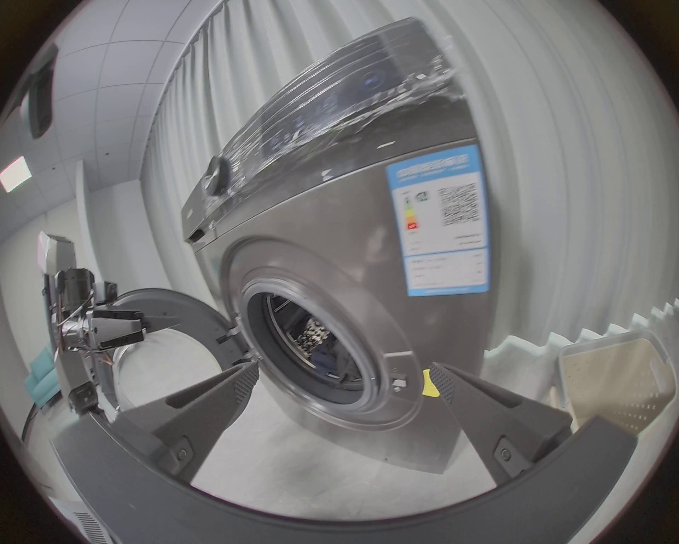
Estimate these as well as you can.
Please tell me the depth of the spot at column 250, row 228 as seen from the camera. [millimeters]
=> The camera is 234mm from the spot at column 250, row 228.
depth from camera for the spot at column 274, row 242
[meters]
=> The depth is 0.228m.
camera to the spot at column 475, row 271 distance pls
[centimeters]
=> That's 12.4cm.
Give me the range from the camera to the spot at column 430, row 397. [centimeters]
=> That's 19.9cm.
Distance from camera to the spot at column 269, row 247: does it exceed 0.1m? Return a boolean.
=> True
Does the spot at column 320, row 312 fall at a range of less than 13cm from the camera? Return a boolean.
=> False
